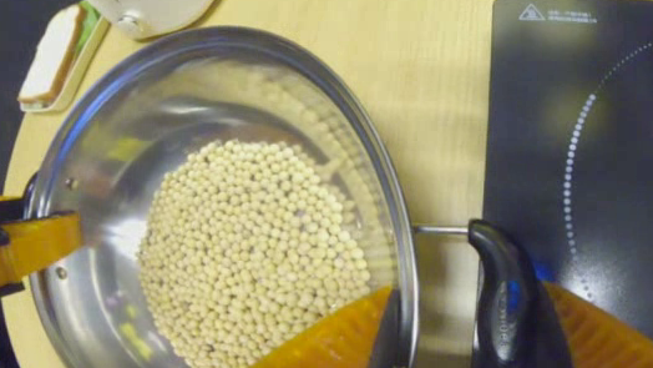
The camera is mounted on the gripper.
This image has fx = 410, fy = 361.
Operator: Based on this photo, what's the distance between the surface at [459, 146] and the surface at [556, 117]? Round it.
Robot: 7 cm
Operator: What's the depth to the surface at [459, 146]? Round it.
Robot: 23 cm
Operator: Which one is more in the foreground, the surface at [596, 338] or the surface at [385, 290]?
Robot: the surface at [596, 338]
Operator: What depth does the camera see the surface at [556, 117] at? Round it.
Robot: 17 cm
